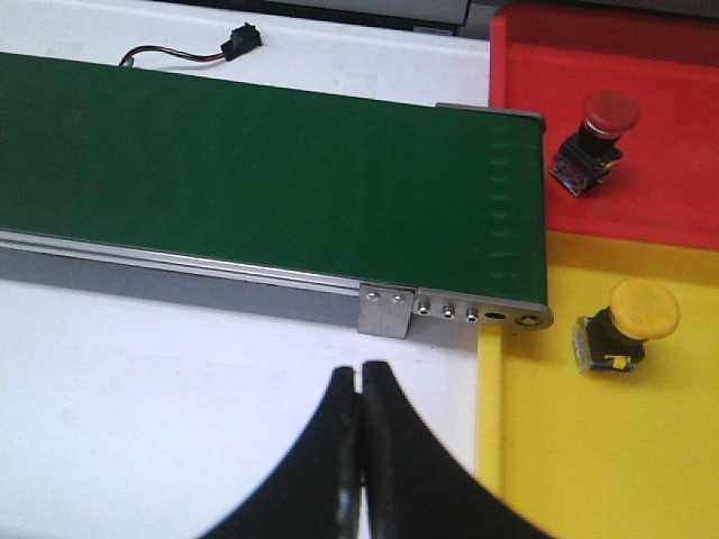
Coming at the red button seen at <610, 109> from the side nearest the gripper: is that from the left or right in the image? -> left
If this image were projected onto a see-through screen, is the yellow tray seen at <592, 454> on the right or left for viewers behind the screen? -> left
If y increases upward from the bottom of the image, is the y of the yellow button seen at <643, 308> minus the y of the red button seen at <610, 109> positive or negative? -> negative
